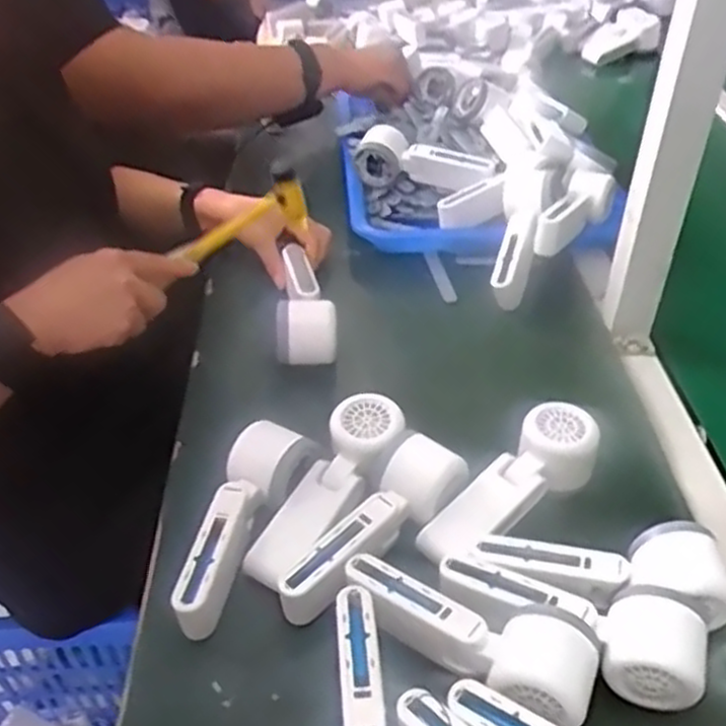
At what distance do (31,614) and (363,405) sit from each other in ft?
1.850

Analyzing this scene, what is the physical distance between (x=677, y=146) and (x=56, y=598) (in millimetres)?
820

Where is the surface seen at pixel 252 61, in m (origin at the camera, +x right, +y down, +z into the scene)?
(-0.160, -0.439, 1.137)

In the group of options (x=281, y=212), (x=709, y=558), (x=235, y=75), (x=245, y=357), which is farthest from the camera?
(x=235, y=75)

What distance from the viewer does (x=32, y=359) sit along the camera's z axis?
0.599 metres

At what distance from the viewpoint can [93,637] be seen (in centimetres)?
88.5

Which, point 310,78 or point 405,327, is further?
point 310,78

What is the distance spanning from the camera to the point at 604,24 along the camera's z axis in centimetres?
140.9

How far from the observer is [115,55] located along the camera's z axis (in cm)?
89.5

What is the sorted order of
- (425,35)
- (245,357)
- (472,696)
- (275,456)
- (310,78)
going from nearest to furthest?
(472,696) → (275,456) → (245,357) → (310,78) → (425,35)

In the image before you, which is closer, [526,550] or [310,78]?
[526,550]

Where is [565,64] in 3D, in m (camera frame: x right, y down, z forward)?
(0.349, -0.515, 1.339)

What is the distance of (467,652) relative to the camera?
1.539 ft

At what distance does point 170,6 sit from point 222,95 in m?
0.477

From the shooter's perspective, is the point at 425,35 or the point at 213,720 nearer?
the point at 213,720

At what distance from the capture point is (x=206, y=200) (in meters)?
0.836

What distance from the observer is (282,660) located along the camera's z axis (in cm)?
50.4

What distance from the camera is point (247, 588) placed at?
1.767 feet

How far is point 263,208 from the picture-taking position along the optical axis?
2.479 ft

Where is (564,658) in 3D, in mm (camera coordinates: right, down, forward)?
(117, 171, 444)

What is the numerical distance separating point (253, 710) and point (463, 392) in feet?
1.410

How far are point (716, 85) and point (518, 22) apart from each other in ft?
2.946

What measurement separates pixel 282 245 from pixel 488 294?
0.222 m
